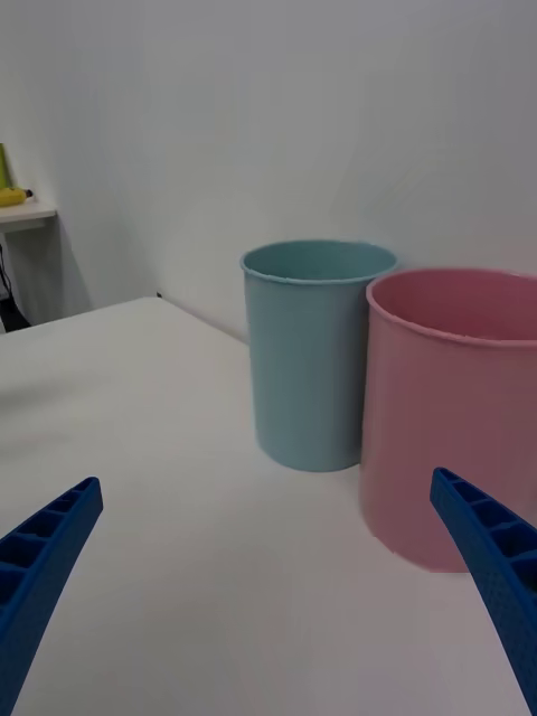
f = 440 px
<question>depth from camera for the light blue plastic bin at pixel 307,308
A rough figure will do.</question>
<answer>Around 0.40 m</answer>
